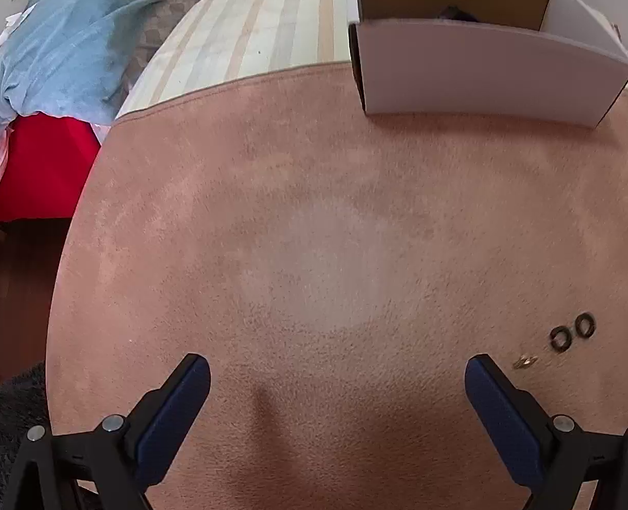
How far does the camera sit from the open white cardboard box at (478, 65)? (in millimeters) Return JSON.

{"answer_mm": 130}

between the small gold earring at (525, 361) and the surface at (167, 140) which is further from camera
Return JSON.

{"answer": "surface at (167, 140)"}

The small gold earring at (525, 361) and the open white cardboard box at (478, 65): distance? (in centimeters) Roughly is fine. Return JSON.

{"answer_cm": 16}

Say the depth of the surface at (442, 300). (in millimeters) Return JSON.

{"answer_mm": 140}

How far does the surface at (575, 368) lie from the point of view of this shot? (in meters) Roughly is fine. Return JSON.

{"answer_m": 0.11}

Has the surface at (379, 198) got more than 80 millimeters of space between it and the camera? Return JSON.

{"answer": true}

